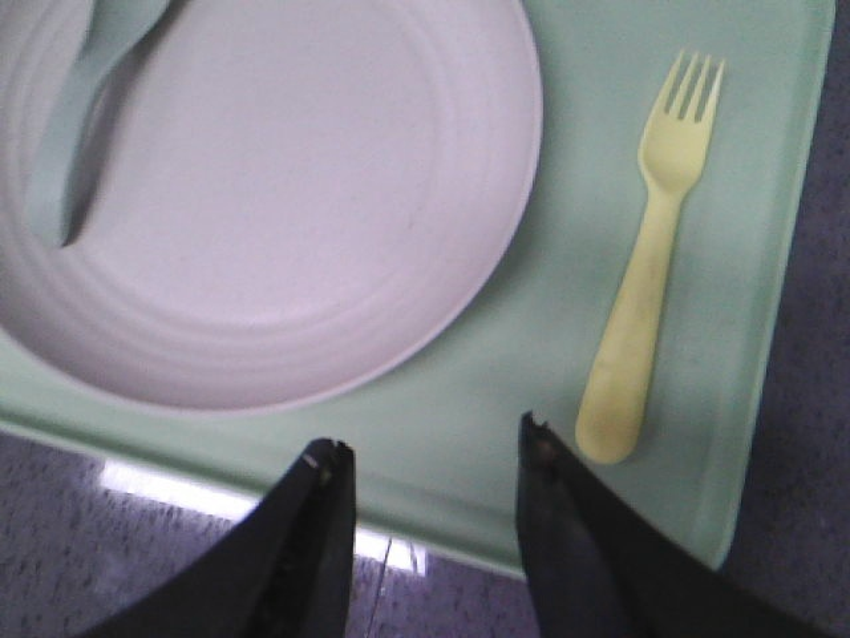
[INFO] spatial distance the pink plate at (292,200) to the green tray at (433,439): 108 mm
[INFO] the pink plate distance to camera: 259 mm
